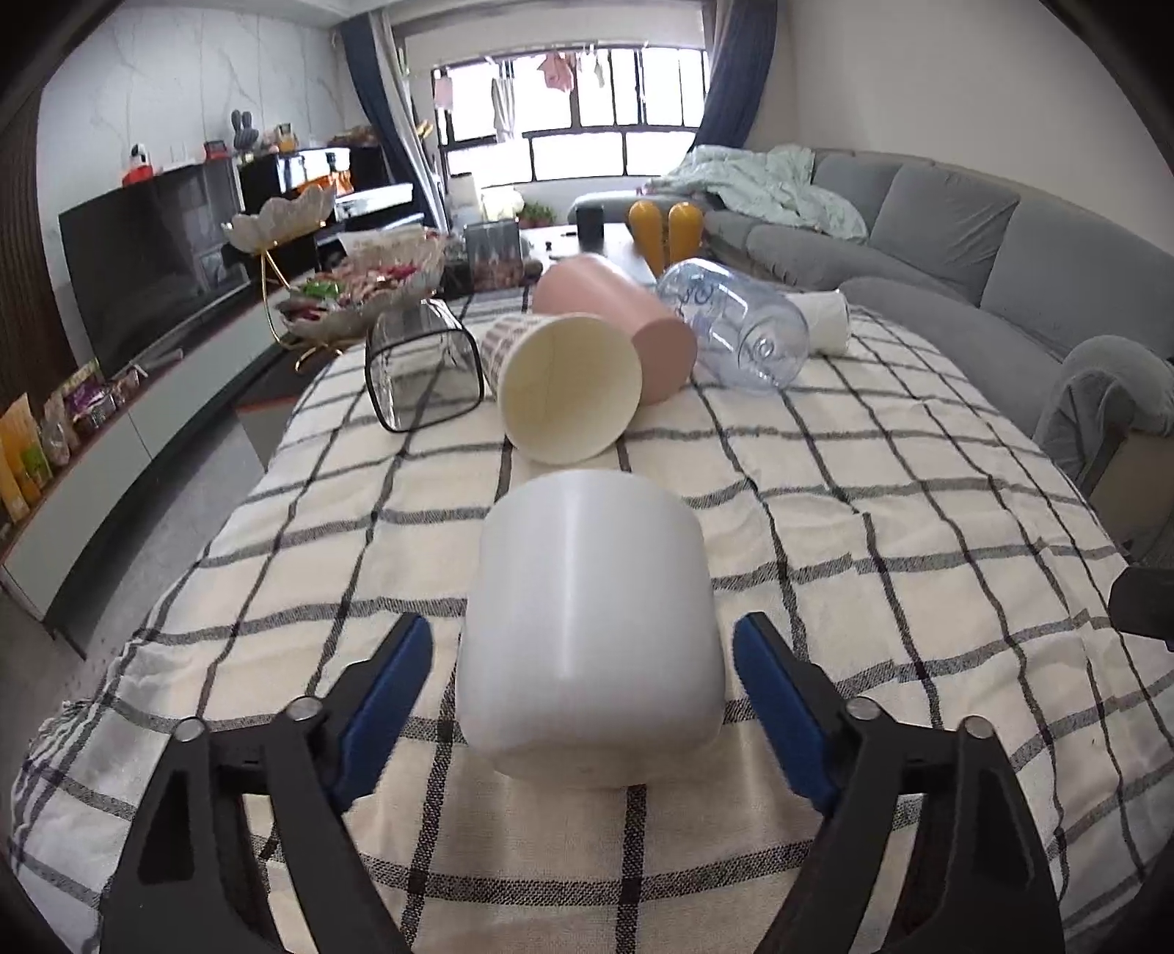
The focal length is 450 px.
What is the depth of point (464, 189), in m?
3.636
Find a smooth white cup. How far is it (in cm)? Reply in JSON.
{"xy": [588, 660], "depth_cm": 8.2}
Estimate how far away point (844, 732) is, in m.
0.063
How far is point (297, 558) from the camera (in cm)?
18.3
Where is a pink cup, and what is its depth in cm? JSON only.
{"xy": [585, 282], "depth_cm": 26.0}
